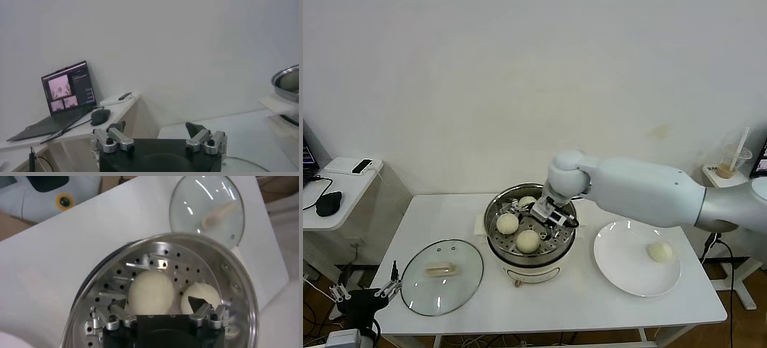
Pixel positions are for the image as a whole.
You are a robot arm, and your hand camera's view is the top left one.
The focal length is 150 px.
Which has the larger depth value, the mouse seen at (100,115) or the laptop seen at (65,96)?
The laptop

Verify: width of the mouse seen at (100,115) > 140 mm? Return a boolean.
False

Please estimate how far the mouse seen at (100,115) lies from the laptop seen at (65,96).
46.7 cm

